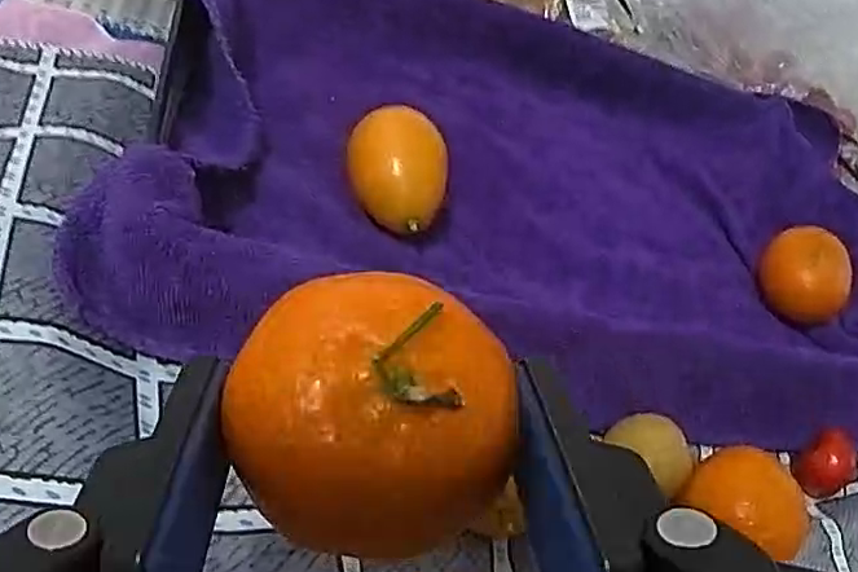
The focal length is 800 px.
- Let me know whether the round fruit near (x=370, y=407) exceeds 0.07 metres in width.
- No
- Estimate the true distance between the round fruit near (x=370, y=407) and the purple terry towel near (x=623, y=190).
- 0.262 metres
- Nearer to camera: the small red fruit near (x=823, y=465), or the round fruit near (x=370, y=407)?
- The round fruit
